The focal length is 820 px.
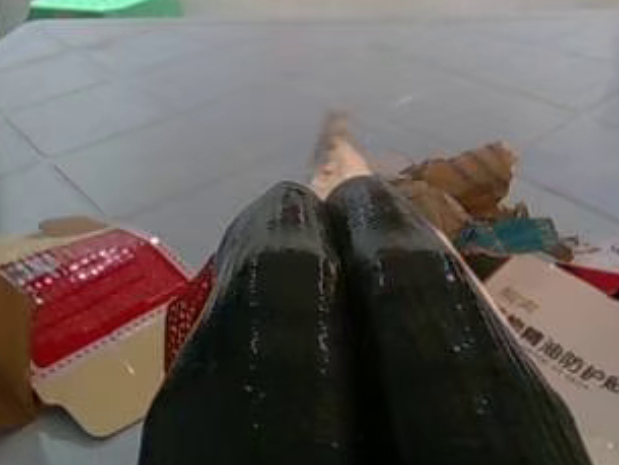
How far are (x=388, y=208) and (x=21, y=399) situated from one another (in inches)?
9.66

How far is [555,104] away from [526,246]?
0.906 feet

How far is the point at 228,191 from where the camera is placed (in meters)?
0.47

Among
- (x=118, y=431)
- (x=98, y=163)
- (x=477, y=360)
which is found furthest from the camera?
(x=98, y=163)

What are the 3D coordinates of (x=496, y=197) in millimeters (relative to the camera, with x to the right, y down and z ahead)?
(84, -16, 381)

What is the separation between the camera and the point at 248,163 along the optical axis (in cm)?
50.9

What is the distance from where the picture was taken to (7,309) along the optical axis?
0.956 feet

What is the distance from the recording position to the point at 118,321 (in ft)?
1.05

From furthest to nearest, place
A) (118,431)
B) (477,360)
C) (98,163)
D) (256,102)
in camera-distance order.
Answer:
1. (256,102)
2. (98,163)
3. (118,431)
4. (477,360)

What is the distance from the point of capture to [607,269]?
1.168 ft

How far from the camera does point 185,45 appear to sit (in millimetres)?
773

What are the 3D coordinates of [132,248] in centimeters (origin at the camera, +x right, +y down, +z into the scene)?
(-7.9, 0.7, 36.2)

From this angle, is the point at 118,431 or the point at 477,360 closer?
the point at 477,360

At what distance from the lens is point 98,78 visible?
0.68 meters

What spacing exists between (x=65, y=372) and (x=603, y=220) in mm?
280

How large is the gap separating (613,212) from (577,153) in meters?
0.08

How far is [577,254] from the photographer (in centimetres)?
37.6

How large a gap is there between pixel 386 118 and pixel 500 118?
77mm

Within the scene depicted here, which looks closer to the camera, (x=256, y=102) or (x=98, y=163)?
(x=98, y=163)

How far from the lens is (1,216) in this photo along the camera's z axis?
0.45 m

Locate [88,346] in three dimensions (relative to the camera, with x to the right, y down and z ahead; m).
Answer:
(-0.084, 0.043, 0.311)

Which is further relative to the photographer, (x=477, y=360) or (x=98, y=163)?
(x=98, y=163)
